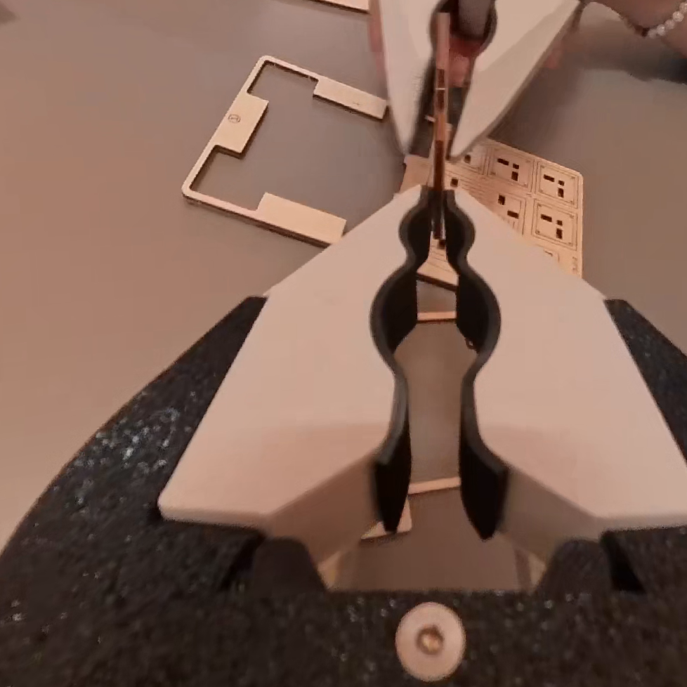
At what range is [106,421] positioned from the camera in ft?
0.624

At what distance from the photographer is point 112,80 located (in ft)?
0.780

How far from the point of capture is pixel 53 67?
0.235 metres

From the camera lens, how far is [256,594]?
0.064 meters

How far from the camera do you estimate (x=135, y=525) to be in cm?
7.2

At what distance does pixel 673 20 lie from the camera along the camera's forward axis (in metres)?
0.278

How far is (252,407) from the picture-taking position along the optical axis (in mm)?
83

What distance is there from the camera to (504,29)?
0.148 m

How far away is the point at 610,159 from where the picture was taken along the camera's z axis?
10.76 inches
